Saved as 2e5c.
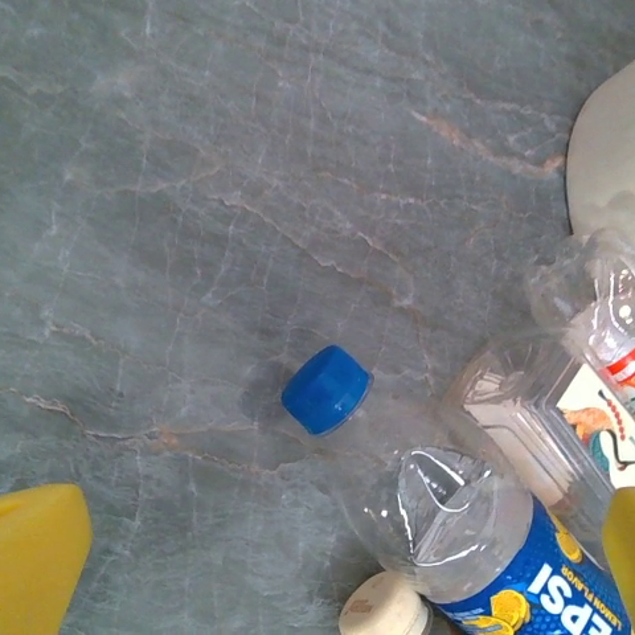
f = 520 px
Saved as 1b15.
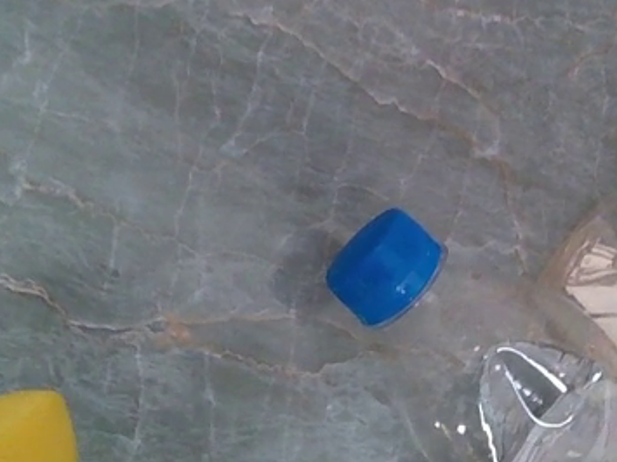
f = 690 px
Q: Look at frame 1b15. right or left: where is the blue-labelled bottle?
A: Right.
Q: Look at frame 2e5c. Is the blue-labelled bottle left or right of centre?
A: Right.
